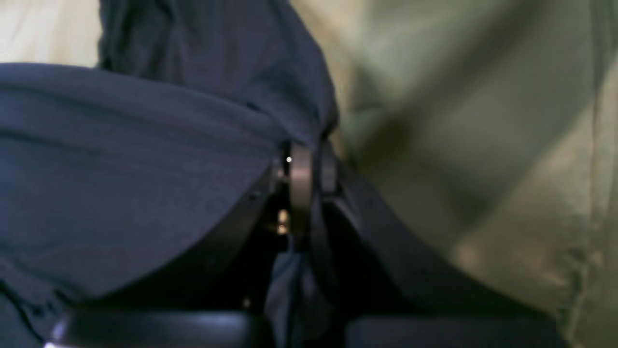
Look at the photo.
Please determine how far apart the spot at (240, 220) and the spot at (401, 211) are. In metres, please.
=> Roughly 0.105 m.
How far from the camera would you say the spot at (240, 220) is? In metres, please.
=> About 0.074 m.
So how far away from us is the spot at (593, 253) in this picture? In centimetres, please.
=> 13.0 cm, roughly.
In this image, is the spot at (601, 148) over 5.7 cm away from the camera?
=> Yes
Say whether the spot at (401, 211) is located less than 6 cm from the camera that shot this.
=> No
